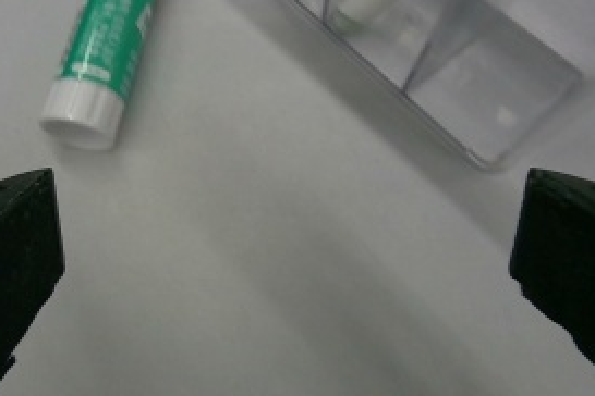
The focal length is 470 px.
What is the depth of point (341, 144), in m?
0.167
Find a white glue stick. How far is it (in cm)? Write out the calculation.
Position in the image: (90, 94)
Edges: (82, 15), (144, 35)
Apparent span = sqrt((144 - 82)**2 + (35 - 15)**2) = 65 px
Real span ~ 2.2 cm
Depth = focal length * real span / apparent span = 470 * 2.2 / 65 = 15.9 cm
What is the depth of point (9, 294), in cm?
7.3
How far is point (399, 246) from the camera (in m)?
0.152
